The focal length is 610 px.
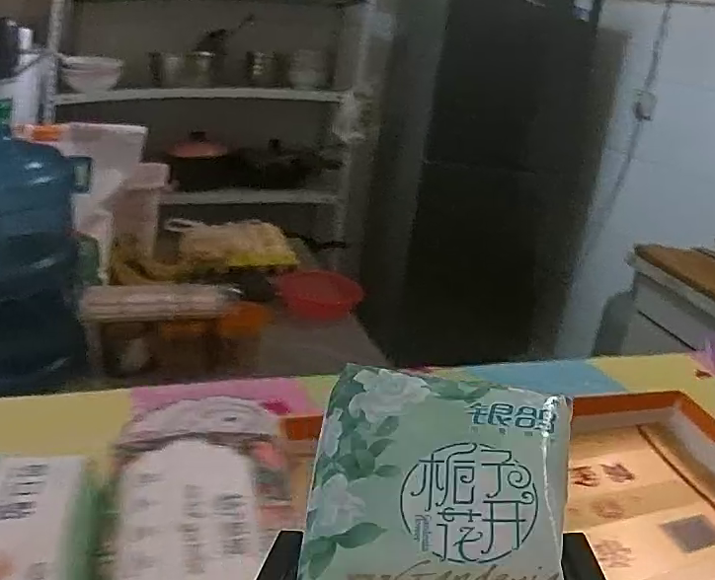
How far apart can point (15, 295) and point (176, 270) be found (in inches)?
20.38

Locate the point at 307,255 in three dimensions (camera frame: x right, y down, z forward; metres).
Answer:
(-0.133, -0.091, 1.618)

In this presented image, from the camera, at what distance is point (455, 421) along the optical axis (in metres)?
0.119

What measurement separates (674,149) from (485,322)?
3.081ft

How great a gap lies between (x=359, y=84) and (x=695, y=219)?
115.9cm

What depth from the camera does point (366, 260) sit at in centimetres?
237.2

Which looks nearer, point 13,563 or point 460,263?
point 13,563

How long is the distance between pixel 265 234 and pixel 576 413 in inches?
50.82

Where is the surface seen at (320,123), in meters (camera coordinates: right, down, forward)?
(-0.151, -0.640, 2.287)

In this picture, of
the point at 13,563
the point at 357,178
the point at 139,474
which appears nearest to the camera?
the point at 13,563

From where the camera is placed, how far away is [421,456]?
0.113 meters

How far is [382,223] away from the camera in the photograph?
2.232 metres

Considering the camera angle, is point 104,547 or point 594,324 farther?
point 594,324

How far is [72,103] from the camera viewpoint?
5.853 ft

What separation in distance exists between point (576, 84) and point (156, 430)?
1974mm

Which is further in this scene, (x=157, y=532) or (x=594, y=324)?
(x=594, y=324)

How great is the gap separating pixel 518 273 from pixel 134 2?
173.6 cm

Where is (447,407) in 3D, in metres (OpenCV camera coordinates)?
(0.018, 0.024, 0.121)

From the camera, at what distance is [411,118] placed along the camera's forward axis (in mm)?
2010

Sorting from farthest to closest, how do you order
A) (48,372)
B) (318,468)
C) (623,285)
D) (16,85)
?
1. (623,285)
2. (48,372)
3. (16,85)
4. (318,468)

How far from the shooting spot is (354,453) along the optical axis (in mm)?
117

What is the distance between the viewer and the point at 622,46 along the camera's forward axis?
200.3cm

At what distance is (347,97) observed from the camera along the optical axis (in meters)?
1.922
